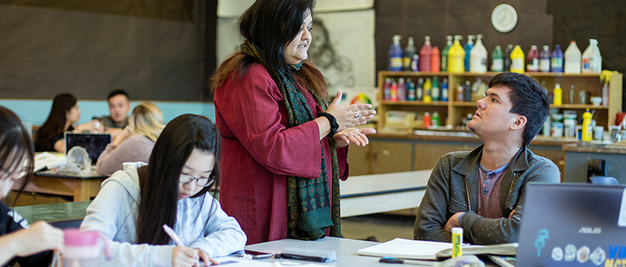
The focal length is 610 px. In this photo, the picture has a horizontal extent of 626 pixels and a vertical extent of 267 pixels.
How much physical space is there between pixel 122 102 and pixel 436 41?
3.24 metres

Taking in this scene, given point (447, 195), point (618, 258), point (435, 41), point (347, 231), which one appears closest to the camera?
point (618, 258)

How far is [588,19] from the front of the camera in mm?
5742

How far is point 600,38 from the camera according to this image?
18.7ft

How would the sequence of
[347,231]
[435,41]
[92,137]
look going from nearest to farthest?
1. [92,137]
2. [347,231]
3. [435,41]

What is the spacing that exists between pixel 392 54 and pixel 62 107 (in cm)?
326

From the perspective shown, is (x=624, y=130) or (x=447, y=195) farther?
(x=624, y=130)

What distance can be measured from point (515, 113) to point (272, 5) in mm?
869

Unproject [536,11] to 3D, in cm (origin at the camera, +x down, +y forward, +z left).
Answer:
(-119, 594, -217)

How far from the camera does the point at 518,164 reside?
1.97 metres

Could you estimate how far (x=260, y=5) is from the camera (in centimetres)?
199

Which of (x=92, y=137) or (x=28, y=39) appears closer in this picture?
(x=92, y=137)

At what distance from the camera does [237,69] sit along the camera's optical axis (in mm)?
1951

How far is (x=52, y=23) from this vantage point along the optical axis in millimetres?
6382

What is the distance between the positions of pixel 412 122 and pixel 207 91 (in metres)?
2.96

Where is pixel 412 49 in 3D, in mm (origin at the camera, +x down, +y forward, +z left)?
(-872, 6356, -1032)

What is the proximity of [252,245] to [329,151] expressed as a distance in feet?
1.46

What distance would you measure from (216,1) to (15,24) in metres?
2.59

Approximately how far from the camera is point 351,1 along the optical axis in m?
6.85

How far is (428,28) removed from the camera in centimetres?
648

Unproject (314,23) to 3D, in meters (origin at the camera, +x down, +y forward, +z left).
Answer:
(-1.28, 7.12, -0.02)

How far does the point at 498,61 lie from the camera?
596cm

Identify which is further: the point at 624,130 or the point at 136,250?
the point at 624,130
